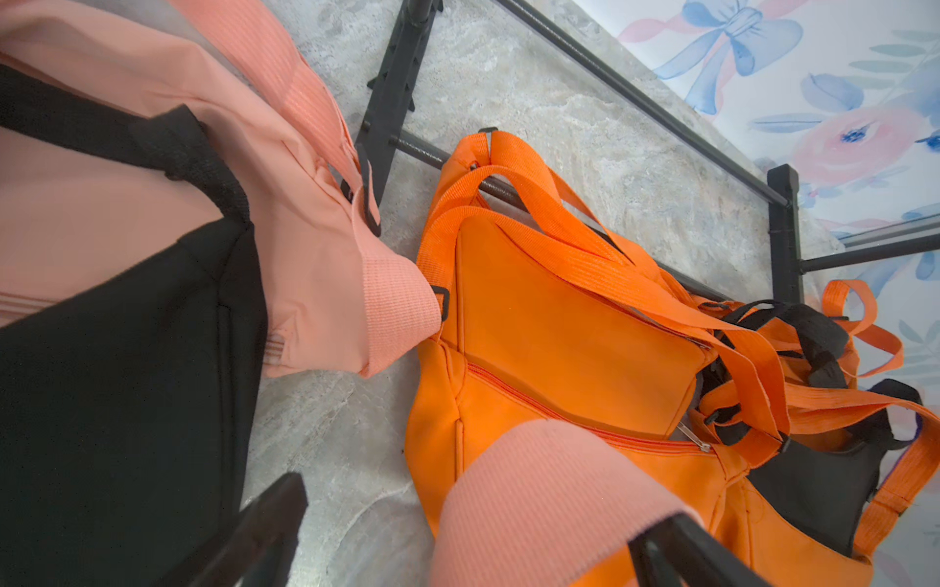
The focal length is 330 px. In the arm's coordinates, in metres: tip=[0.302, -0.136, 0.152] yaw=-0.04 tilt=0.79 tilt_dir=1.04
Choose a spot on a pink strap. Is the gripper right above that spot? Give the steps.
Pink strap: pixel (236, 25)
Where the gripper would land: (374, 422)
Offset right in the picture: about -0.097 m
Offset up in the picture: about 0.226 m
Picture right, in the arm's axes = (cos(yaw), sin(yaw)) = (cos(-0.04), sin(-0.04)) = (0.999, -0.040)
Picture up, in the arm's axes = (-sin(yaw), cos(yaw)) = (0.040, 0.999)
Move = offset right * picture right + offset up * picture up = -0.097 * (0.999, -0.040) + 0.226 * (0.040, 0.999) = (-0.088, 0.230) m
Goal = tip + move = (0.302, -0.136) + (-0.088, 0.230) = (0.214, 0.094) m
Distance to move = sqrt((-0.088)^2 + 0.230^2) = 0.246 m
Lined up (within 0.02 m)? 0.246 >= 0.02, so no
